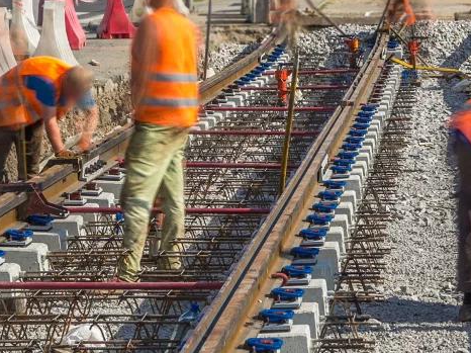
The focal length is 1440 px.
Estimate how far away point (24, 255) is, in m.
7.840
